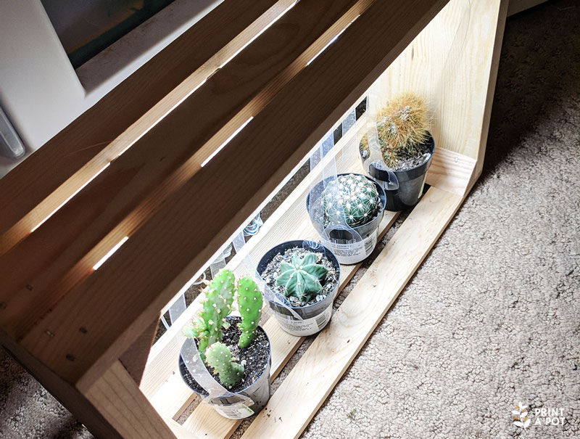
distance from camera to the potted cactus seen at (230, 347)?
766 millimeters
Please compare the cactus pad seen at (213, 311) and pixel (444, 61) and say which is nearer to the camera.
the cactus pad seen at (213, 311)
What depth would a depth sensor at the camera report for the plastic nursery pot seen at (238, 398)?
739 millimeters
Pixel (188, 54) vs pixel (359, 269), which is nearer the lens?
pixel (188, 54)
